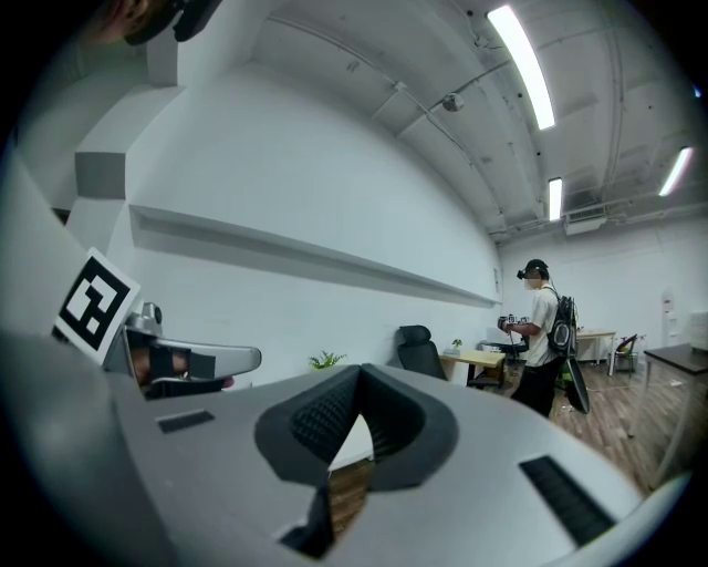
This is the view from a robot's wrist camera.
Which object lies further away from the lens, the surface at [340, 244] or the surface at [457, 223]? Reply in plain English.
The surface at [457, 223] sits farther back.
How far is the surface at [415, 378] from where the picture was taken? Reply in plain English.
It's 0.086 m away.
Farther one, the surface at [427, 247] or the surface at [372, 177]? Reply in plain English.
The surface at [427, 247], I'd say.
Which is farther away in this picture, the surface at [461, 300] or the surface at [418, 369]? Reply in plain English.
The surface at [461, 300] sits farther back.
